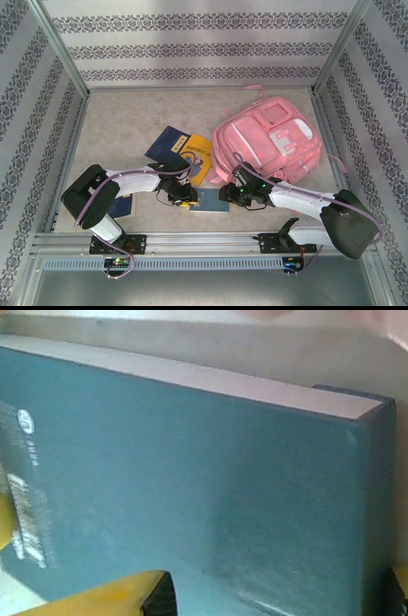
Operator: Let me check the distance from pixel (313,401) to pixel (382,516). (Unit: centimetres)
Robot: 2.4
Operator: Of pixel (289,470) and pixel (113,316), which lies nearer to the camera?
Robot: pixel (289,470)
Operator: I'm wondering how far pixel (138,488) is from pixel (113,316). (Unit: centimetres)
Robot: 4.3
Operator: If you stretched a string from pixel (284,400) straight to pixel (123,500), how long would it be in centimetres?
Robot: 5.3
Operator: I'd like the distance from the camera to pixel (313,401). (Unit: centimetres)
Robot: 7.6
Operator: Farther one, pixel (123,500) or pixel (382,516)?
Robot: pixel (123,500)
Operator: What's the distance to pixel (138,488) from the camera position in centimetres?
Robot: 11.0
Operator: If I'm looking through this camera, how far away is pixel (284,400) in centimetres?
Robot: 7.7
